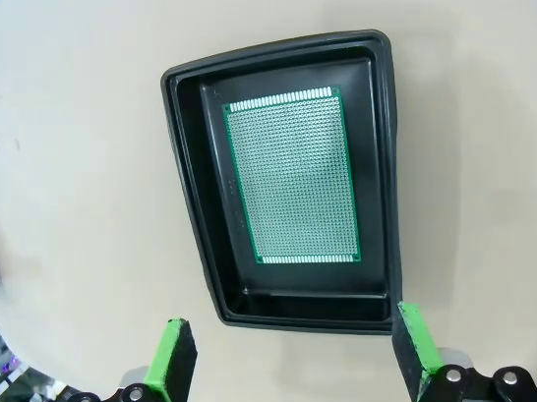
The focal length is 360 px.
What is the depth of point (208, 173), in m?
0.234
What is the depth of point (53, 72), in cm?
24.4
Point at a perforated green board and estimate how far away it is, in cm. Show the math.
Location: (294, 175)
Opposite edges: (281, 95), (305, 263)
Size in pixels = sqrt((305 - 281)**2 + (263 - 95)**2) = 170 px
Actual size ~ 11.8 cm
Distance from the camera = focal length * actual size / size in pixels = 360 * 11.8 / 170 = 25.0 cm
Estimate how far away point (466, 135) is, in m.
0.198
